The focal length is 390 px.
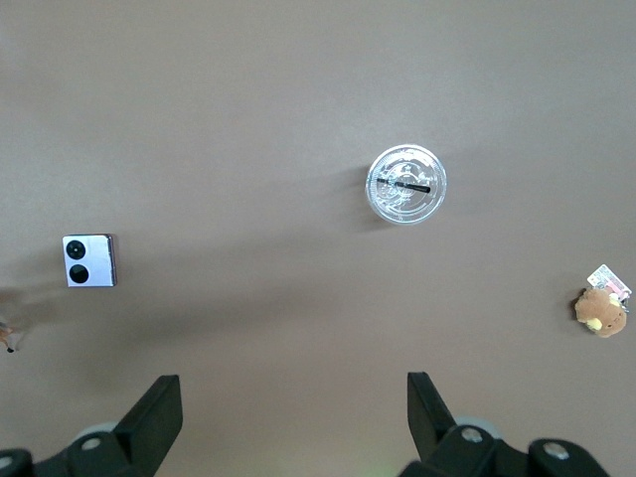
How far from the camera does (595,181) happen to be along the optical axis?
1.969ft

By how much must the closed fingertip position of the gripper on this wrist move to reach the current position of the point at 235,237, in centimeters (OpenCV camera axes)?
(-12.8, -6.5, 46.2)

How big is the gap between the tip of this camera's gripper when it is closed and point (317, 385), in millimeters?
534

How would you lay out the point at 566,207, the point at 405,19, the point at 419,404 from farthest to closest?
the point at 566,207 → the point at 405,19 → the point at 419,404

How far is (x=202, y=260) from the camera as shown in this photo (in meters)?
0.633

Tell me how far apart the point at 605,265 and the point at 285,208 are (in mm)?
528

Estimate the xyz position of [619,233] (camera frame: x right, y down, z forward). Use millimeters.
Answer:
(480, -11, 612)

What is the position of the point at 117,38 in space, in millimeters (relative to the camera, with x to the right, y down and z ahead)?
(-309, -308, 581)

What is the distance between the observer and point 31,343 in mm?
660

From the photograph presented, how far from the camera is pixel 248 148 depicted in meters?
0.603

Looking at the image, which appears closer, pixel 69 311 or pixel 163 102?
pixel 163 102

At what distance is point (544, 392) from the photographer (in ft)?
2.155

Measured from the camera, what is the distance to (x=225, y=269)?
2.081 feet

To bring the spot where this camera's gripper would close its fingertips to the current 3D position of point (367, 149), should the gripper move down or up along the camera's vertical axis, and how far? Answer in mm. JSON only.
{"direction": "up", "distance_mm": 201}

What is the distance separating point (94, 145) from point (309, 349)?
0.480m

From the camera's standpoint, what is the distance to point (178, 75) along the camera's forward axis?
0.587 m

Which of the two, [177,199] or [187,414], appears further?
[187,414]

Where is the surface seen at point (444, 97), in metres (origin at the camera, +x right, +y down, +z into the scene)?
(0.190, -0.218, 0.585)

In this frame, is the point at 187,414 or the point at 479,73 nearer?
the point at 479,73

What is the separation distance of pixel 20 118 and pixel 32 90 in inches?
1.90

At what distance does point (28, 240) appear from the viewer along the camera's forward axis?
0.632 meters

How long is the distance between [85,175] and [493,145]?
648 mm

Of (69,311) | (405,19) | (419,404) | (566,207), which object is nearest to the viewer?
(419,404)

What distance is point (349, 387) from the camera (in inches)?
26.08

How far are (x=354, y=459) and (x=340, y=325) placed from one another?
254mm

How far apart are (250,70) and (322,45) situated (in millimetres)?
115

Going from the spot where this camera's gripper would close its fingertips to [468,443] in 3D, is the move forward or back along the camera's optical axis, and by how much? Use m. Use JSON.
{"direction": "back", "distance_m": 0.063}
